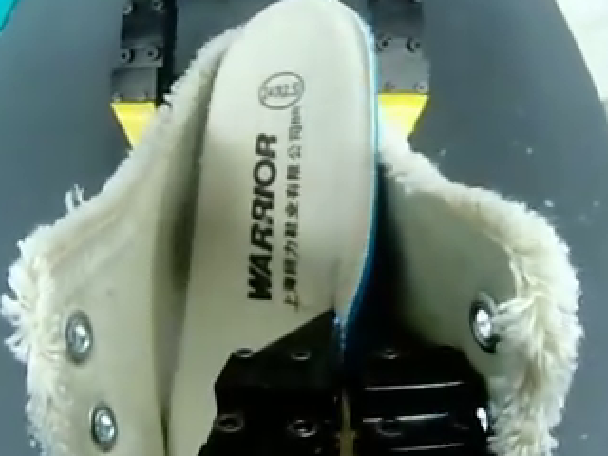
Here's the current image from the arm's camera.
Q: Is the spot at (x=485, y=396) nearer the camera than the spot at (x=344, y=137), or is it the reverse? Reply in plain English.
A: Of the spot at (x=485, y=396) and the spot at (x=344, y=137), the lower depth value goes to the spot at (x=485, y=396).
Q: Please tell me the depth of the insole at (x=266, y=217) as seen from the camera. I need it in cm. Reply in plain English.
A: Along the camera's viewing axis, the insole at (x=266, y=217) is 12.4 centimeters out.
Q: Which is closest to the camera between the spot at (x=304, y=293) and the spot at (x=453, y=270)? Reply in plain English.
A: Between the spot at (x=304, y=293) and the spot at (x=453, y=270), the one more in the foreground is the spot at (x=453, y=270).
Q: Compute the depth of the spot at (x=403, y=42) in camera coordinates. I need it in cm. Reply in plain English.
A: From where the picture was taken, the spot at (x=403, y=42) is about 14.2 centimeters away.
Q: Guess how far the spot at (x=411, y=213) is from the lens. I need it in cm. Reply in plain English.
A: The range from the camera to the spot at (x=411, y=213) is 10.1 centimeters.
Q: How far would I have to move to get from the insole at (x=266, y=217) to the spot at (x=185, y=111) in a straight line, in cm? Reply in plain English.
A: The insole at (x=266, y=217) and the spot at (x=185, y=111) sit about 4.7 centimeters from each other.
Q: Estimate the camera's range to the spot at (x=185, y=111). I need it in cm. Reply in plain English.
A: The distance between the lens and the spot at (x=185, y=111) is 13.0 centimeters.
